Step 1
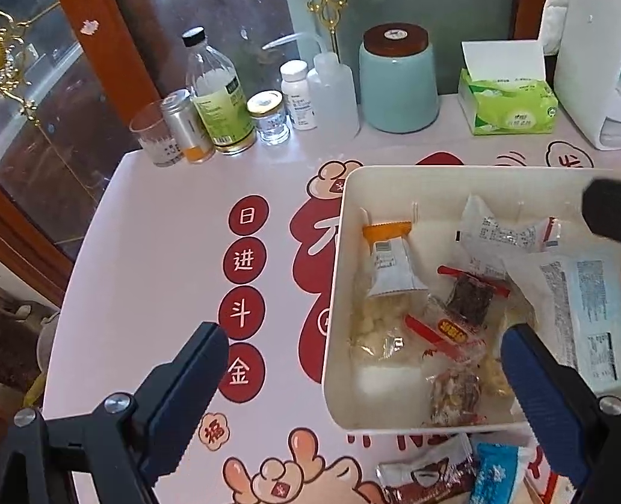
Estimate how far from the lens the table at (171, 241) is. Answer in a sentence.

The table at (171, 241) appears at a camera distance of 19 inches.

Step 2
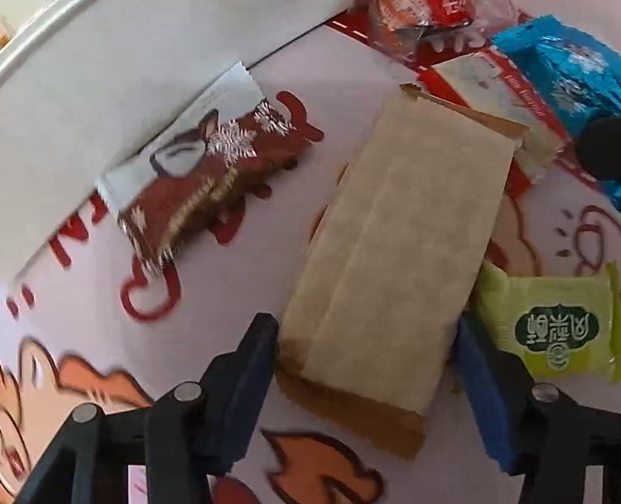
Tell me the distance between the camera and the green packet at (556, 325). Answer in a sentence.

In camera coordinates, the green packet at (556, 325) has a depth of 4 inches.

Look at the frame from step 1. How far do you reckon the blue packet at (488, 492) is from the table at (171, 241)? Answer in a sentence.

A straight line from the blue packet at (488, 492) to the table at (171, 241) would be 18 inches long.

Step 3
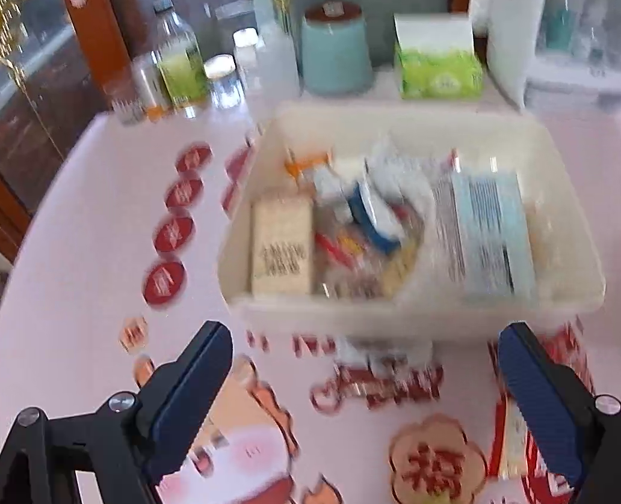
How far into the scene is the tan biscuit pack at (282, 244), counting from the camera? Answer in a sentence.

The tan biscuit pack at (282, 244) sits 13 inches from the camera.

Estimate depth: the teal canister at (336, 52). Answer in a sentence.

The z-distance from the camera to the teal canister at (336, 52) is 19 inches.

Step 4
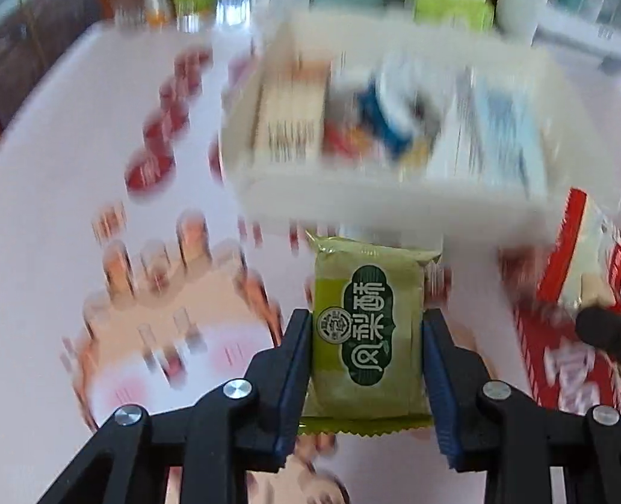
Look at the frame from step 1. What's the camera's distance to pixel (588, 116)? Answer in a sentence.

Pixel (588, 116) appears at a camera distance of 15 inches.

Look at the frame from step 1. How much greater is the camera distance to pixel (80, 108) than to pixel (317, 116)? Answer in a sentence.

The depth gap between pixel (317, 116) and the farther pixel (80, 108) is 34 inches.

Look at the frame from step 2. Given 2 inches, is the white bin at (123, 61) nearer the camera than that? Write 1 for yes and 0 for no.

0

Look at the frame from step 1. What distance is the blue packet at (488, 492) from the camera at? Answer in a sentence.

The z-distance from the camera to the blue packet at (488, 492) is 8 inches.

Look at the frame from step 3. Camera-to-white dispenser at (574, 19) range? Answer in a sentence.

The distance between the camera and the white dispenser at (574, 19) comes out to 13 inches.

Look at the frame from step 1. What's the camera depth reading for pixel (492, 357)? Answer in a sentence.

Pixel (492, 357) appears at a camera distance of 11 inches.

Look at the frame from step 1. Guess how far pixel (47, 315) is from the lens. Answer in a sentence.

The camera depth at pixel (47, 315) is 46 inches.

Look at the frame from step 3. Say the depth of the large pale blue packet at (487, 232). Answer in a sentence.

The camera sees the large pale blue packet at (487, 232) at a depth of 11 inches.

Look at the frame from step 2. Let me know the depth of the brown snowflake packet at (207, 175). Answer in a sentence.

Looking through the camera, the brown snowflake packet at (207, 175) is about 5 inches away.

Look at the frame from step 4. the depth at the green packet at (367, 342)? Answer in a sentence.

The estimated depth of the green packet at (367, 342) from the camera is 4 inches.

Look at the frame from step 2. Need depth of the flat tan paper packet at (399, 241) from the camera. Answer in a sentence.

The flat tan paper packet at (399, 241) has a depth from the camera of 4 inches.

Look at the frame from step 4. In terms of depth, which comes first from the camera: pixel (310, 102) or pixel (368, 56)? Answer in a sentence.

Between pixel (368, 56) and pixel (310, 102), the nearer to the camera turns out to be pixel (310, 102).

